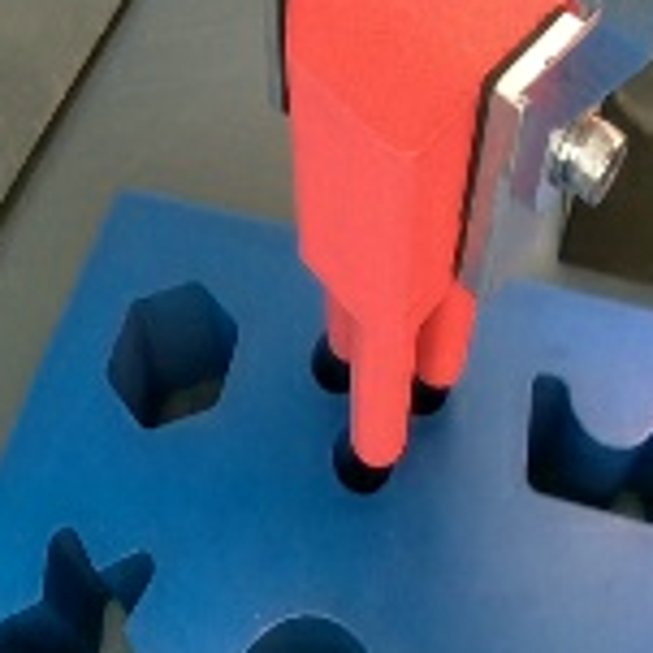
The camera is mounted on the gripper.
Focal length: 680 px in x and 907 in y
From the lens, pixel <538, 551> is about 19.0 centimetres away.
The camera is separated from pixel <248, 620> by 18.6 centimetres.
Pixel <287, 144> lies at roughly 33.0 centimetres from the camera.
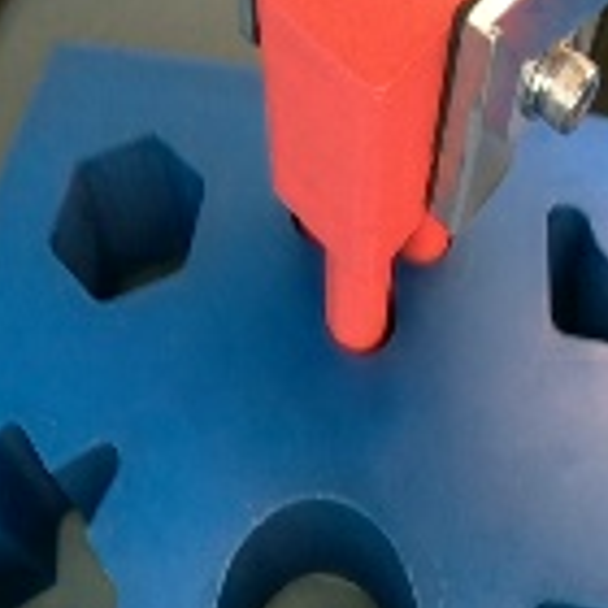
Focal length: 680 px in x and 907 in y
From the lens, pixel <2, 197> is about 19.4 centimetres away.
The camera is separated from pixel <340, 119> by 11.9 centimetres.
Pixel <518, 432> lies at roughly 16.1 centimetres from the camera.
